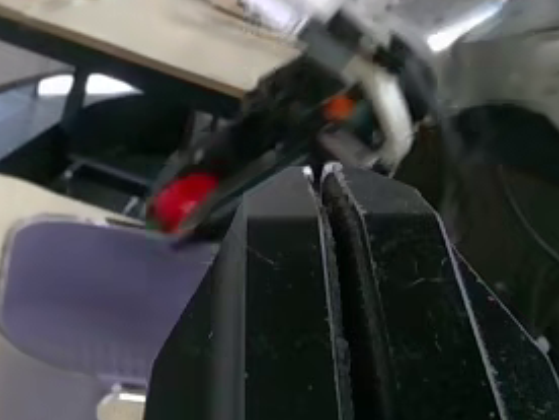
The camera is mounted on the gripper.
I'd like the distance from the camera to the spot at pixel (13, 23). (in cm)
121.3 cm
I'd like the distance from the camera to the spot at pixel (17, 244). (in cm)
41.2 cm
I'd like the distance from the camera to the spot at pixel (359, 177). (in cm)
8.3 cm
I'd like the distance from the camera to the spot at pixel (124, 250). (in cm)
43.2 cm
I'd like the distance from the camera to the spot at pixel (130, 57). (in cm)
121.9 cm
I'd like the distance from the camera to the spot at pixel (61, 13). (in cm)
129.9 cm
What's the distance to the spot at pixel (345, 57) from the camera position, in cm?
32.3 cm
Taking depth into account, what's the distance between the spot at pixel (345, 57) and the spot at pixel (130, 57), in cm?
94.9 cm
